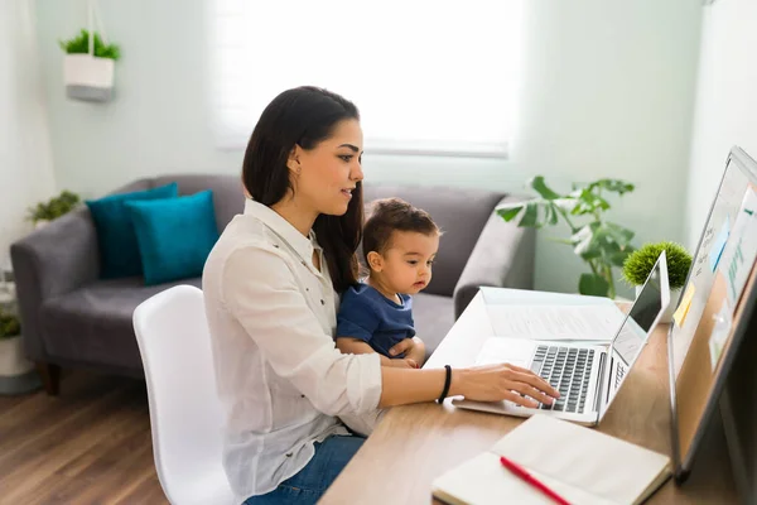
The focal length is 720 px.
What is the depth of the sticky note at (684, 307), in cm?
133.8
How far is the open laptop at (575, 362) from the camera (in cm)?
121.9
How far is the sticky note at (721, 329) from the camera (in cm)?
89.8
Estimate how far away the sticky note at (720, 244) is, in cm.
113.0
